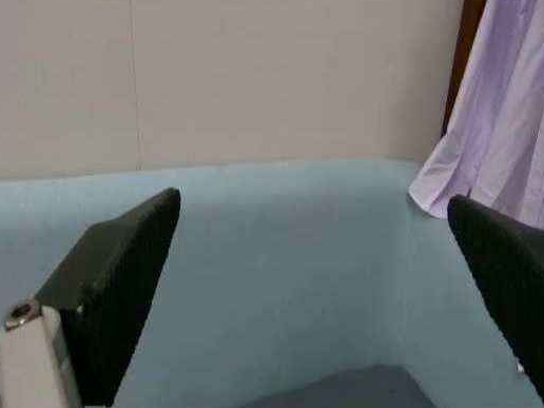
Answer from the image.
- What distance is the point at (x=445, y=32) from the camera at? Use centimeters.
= 79.1
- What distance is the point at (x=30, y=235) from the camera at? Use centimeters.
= 55.7
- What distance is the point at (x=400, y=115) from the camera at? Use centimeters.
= 81.8
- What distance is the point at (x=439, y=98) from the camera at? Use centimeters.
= 83.5
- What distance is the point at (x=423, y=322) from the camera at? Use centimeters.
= 75.6
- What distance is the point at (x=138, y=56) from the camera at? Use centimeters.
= 60.8
